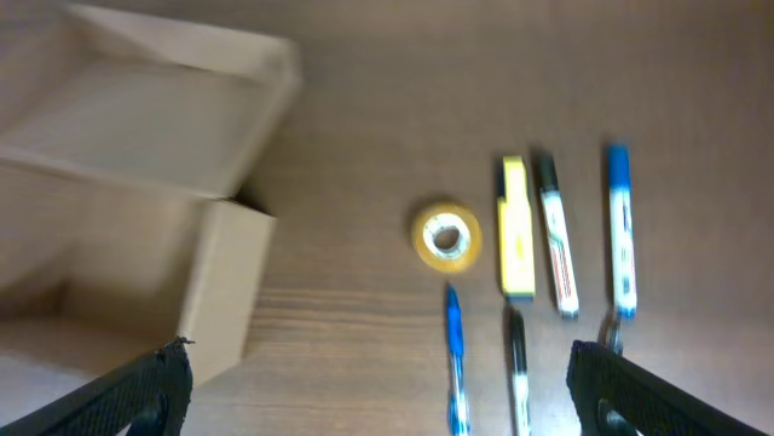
With y pointing up, when moving the mouse from the black pen located at column 520, row 386 to the blue marker located at column 622, row 236, is the vertical offset positive or negative?
[1] negative [2] positive

2

If the box drawn around the blue marker located at column 622, row 236 is expanded until it covers the blue pen located at column 457, row 401 too, which vertical edge of the box stays where it was, the left or right one?
[1] right [2] left

1

Picture a shutter sliding up over the image from the bottom. Which gets covered first: the yellow tape roll located at column 444, row 217 or the black pen located at column 520, row 386?
[1] the yellow tape roll [2] the black pen

2

If you crop this photo from the top edge downward, is the yellow highlighter located at column 517, row 254 the last of the two to be cut away, compared with the blue pen located at column 457, row 401?
[1] no [2] yes

1

If the blue marker located at column 622, row 236 were slid sideways to the farther side edge of the photo, which edge would it reach, left or right?
[1] right [2] left

2

